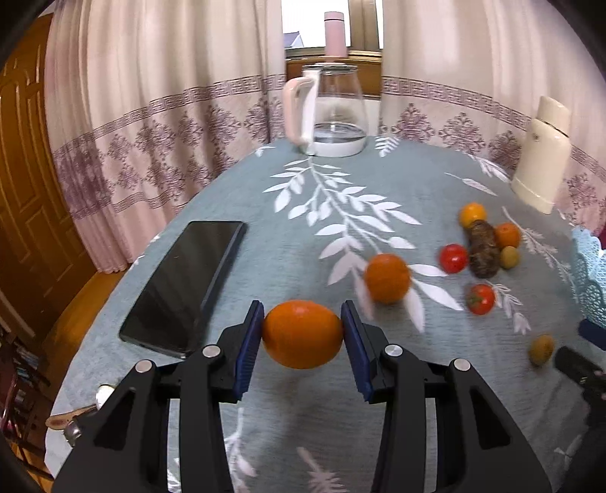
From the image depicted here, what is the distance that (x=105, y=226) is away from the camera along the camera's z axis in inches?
38.98

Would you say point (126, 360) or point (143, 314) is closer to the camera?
point (126, 360)

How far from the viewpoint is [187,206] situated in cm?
29.8

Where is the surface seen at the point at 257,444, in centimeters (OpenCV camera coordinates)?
(-2.6, 11.6, 9.9)

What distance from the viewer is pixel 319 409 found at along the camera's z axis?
4.61 inches

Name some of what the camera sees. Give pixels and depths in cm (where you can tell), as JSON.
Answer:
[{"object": "dark phone", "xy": [185, 284], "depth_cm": 18.5}, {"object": "brown rough-skinned fruit", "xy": [482, 248], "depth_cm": 18.5}, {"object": "small greenish fruit", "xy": [508, 256]}, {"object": "worktop", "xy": [288, 235], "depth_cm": 24.6}, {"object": "lone greenish-brown fruit", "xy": [542, 350]}]

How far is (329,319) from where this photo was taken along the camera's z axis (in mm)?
103

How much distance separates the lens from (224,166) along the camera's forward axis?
2.327 feet

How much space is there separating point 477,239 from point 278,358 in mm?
225

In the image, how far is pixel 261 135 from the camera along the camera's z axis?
61.0 centimetres

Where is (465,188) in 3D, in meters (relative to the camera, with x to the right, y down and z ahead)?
(0.282, -0.101, 0.325)

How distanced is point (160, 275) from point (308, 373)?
0.522 ft

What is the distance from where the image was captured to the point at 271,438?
0.103 m

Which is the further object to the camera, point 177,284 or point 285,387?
point 177,284

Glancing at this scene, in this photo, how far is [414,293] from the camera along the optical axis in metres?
0.184

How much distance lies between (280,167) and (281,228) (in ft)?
0.564

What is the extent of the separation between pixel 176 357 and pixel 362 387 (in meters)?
0.132

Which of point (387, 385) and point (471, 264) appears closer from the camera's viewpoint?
point (387, 385)
